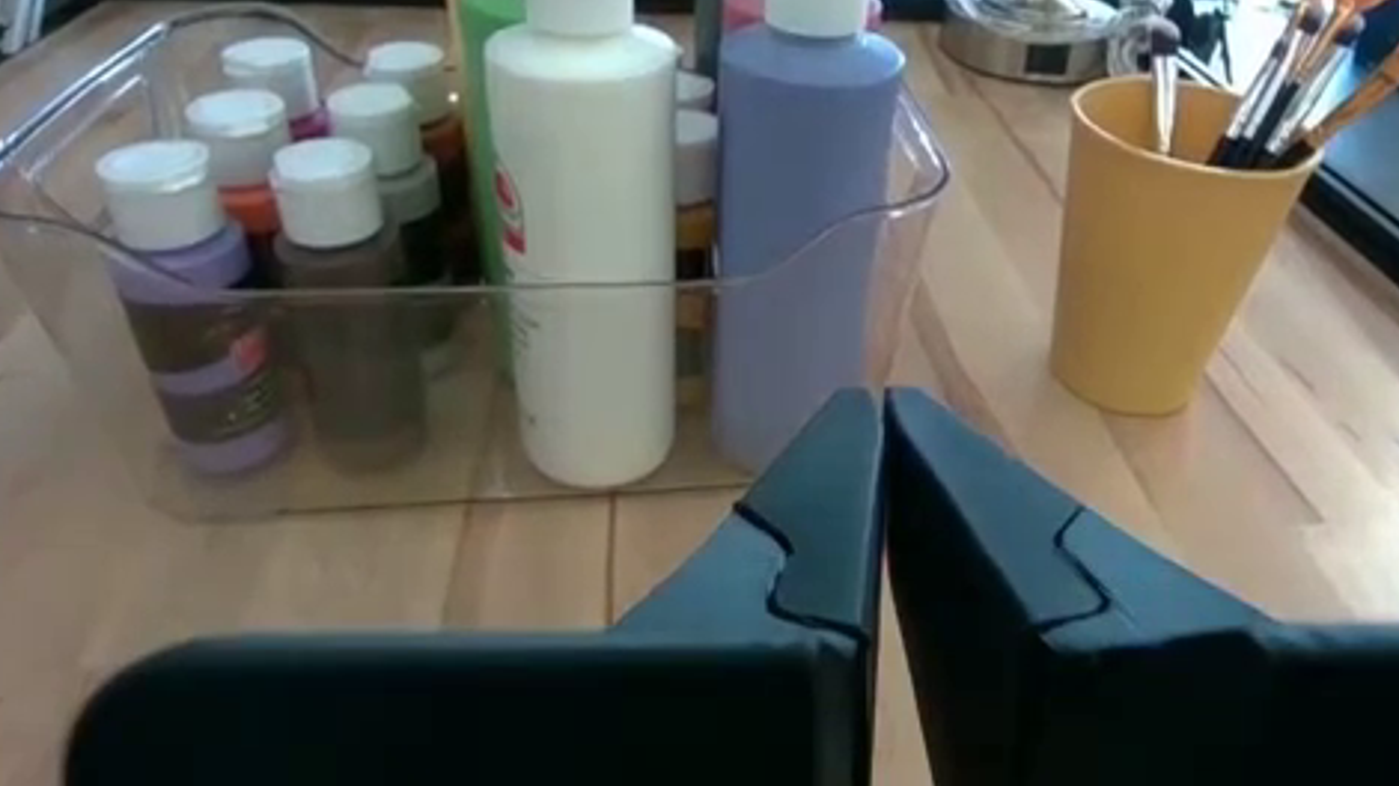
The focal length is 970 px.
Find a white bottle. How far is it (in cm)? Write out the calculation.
Location: (584, 66)
Edges: (501, 205), (671, 205)
Size in the image = 671 - 501 = 170 px
Real size ≈ 4.4 cm
Distance = focal length × real size / size in the image = 970 × 4.4 / 170 = 25.1 cm
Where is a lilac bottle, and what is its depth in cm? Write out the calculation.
Location: (808, 72)
Edges: (722, 194), (876, 205)
Size in the image = √((876 - 722)² + (205 - 194)²) = 154 px
Real size ≈ 4.2 cm
Distance = focal length × real size / size in the image = 970 × 4.2 / 154 = 26.5 cm
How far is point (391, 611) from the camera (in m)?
0.262
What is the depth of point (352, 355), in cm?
25.3
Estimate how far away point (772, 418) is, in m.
0.291
